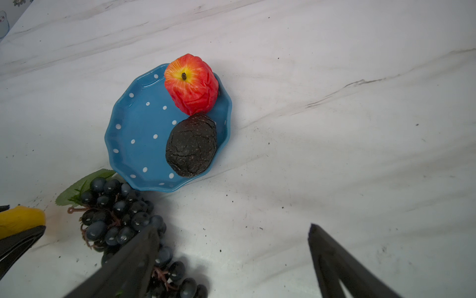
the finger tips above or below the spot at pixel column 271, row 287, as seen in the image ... above
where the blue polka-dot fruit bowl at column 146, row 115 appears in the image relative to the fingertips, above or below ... above
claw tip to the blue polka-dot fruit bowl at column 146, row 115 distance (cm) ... 24
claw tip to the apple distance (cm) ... 17
